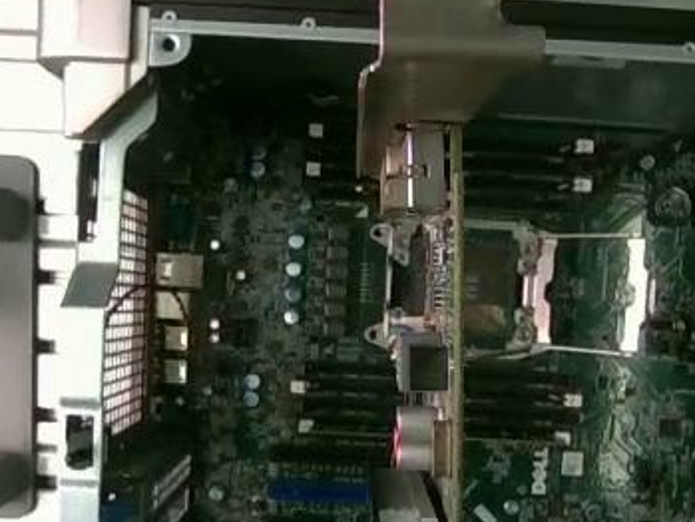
The 3D distance between the point at (102, 519) and the point at (253, 224) comes to 7.1 inches.
Looking at the point at (379, 413) and the point at (102, 519), the camera sits closer to the point at (102, 519).
The camera is separated from the point at (38, 174) by 18.1 inches.
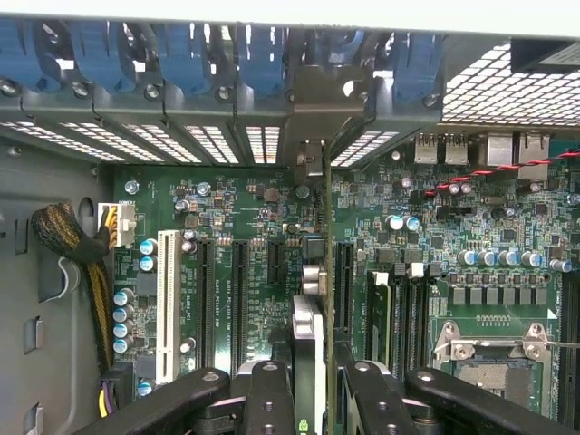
The 3D distance between the point at (192, 241) and the point at (549, 352) comes to 9.1 inches.
Looking at the point at (406, 14) and the point at (459, 314), the camera sits closer to the point at (406, 14).
The camera is separated from the point at (490, 60) by 4.3 inches.
